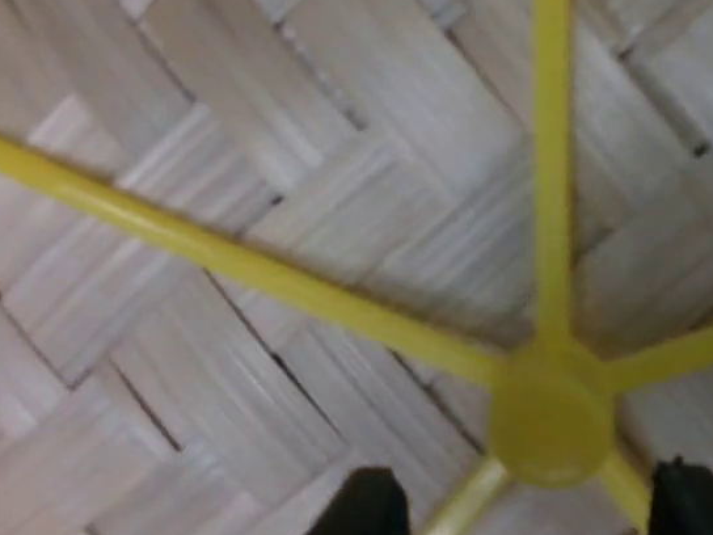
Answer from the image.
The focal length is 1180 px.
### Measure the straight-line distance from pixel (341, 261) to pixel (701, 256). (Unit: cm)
approximately 4.6 centimetres

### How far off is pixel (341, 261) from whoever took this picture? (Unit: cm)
approximately 15.5 centimetres

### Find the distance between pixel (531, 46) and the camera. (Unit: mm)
approximately 142 millimetres

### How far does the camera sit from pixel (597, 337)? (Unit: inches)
approximately 5.8 inches

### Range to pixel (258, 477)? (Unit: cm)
approximately 16.3 centimetres

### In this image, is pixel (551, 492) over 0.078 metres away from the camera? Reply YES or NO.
YES

